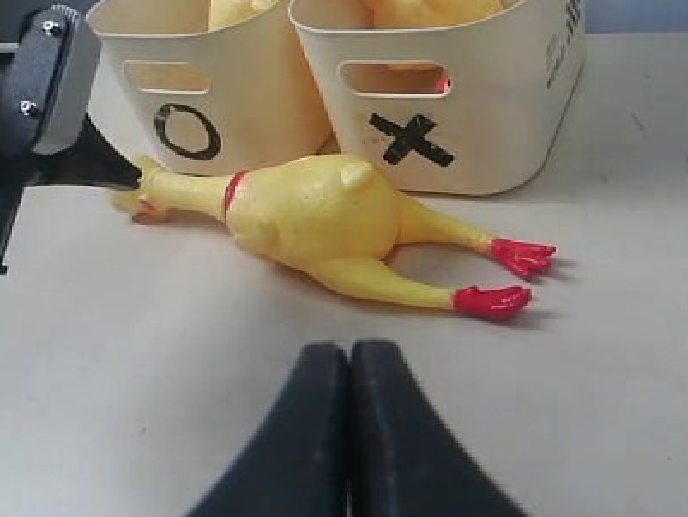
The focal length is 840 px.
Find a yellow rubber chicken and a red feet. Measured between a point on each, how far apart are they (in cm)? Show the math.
Yellow rubber chicken: pixel (326, 217), depth ≈ 54.0 cm
Red feet: pixel (498, 306), depth ≈ 49.8 cm
Difference across the image ≈ 11.4 cm
Depth difference = 54.0 − 49.8 = 4.2 cm
Total distance = √(difference across the image² + depth difference²) = √(11.4² + 4.2²) = 12.1 cm
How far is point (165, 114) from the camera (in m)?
0.658
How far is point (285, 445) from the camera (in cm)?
8.7
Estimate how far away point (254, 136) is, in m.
0.645
